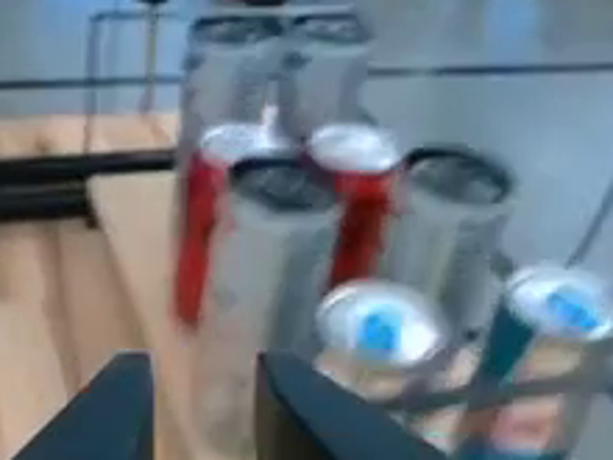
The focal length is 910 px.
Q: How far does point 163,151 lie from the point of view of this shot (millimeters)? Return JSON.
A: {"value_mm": 817}
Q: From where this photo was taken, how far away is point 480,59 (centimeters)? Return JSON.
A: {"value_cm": 348.8}
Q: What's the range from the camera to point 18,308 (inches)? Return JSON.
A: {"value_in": 24.6}
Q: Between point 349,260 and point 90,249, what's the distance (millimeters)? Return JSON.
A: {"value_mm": 241}
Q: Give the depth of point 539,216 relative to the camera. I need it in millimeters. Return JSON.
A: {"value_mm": 2613}
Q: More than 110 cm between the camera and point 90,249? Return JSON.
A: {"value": false}
